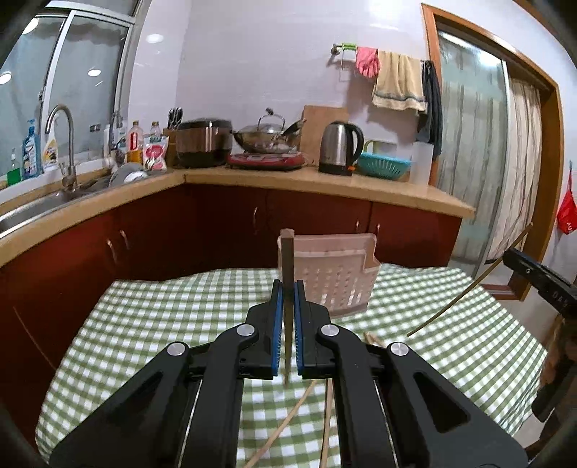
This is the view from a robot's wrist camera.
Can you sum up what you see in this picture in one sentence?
A kitchen with dark reddish-brown cabinets and a wooden countertop holding pots, bottles and a kettle, with thin sticks and black gripper parts in front of a patterned floor.
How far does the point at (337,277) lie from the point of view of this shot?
353 mm
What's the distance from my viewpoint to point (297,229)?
784 mm
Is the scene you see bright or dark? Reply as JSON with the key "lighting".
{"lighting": "bright"}
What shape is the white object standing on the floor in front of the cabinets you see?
It is boxy, with flat, roughly rectangular sides.
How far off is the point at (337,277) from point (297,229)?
441 mm
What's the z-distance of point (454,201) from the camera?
659 mm
